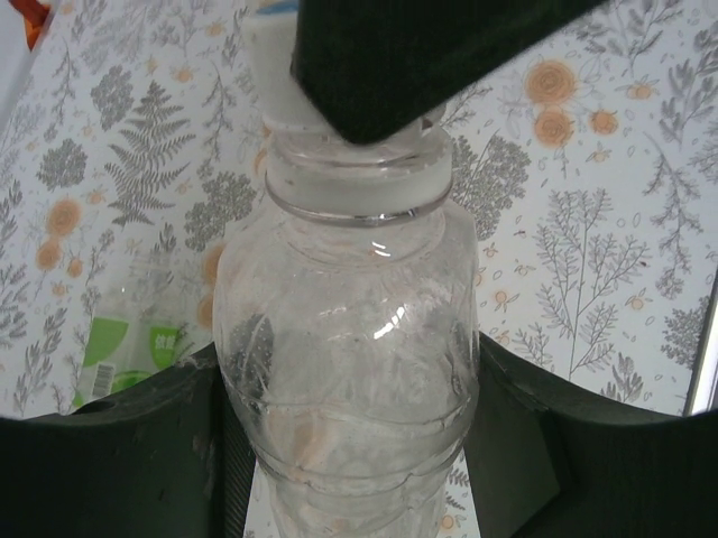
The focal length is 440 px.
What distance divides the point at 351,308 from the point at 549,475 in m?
0.043

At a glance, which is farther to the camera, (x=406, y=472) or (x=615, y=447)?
(x=406, y=472)

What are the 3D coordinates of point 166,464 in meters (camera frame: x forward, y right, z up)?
(0.070, -0.030, -0.031)

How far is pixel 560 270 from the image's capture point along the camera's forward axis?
1.108ft

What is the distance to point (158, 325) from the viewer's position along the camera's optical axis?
0.369 metres

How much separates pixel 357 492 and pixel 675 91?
40.4 cm

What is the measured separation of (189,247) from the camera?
0.413 m

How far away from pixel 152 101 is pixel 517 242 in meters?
0.389

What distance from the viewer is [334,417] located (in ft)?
0.257

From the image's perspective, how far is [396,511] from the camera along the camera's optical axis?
0.097 m

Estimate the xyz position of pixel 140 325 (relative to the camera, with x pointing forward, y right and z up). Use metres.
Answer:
(0.351, -0.172, -0.045)

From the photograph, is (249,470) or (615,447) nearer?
(615,447)

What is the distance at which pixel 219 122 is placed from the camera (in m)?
0.431

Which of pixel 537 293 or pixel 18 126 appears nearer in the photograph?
pixel 537 293

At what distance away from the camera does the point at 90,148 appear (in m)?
0.461

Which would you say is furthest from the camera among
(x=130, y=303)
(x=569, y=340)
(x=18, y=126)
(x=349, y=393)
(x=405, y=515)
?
(x=18, y=126)

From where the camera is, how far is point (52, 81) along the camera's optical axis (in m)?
0.491

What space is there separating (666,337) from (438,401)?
0.312 metres

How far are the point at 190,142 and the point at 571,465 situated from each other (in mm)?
446

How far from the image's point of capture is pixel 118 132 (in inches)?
17.99

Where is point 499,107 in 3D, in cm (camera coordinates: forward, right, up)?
(37.2, 12.3, 13.9)

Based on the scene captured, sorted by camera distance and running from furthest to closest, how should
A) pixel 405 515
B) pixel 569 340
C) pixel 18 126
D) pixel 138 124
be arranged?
1. pixel 18 126
2. pixel 138 124
3. pixel 569 340
4. pixel 405 515

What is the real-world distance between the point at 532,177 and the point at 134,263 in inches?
14.59
